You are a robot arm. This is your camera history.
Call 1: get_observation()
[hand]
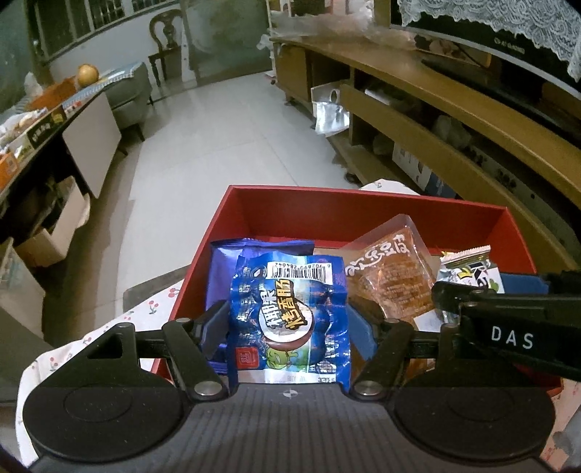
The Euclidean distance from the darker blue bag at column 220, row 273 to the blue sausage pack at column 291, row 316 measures 7 cm.
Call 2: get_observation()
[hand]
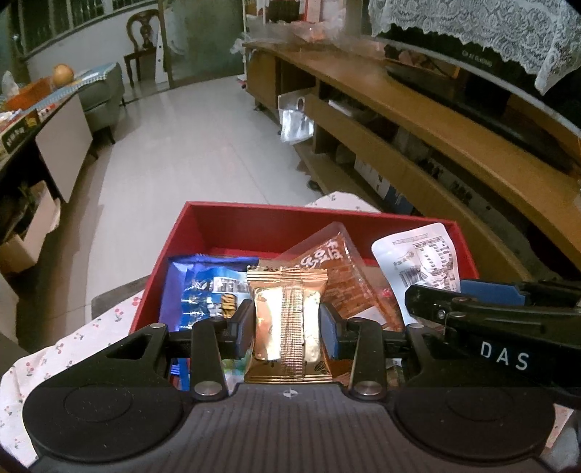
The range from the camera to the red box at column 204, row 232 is 29 cm.
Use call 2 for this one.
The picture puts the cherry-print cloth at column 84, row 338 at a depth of 22 cm.
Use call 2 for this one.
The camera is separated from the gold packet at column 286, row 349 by 13 cm.
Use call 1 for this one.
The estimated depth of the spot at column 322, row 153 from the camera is 94 cm.
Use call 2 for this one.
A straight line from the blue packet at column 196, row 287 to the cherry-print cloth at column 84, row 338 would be 18 cm long.
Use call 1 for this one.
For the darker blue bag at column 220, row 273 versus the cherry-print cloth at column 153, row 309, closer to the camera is the darker blue bag.
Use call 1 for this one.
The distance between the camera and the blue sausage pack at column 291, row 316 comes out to 14 cm.
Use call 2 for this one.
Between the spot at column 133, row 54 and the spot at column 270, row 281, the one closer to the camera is the spot at column 270, row 281.
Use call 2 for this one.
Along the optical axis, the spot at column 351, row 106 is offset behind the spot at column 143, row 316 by 34 cm.
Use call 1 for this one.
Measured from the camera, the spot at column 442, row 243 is 26 cm away.
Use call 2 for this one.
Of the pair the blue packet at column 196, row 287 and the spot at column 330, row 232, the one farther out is the spot at column 330, row 232.
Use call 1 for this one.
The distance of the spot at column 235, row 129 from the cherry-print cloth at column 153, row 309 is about 112 cm.
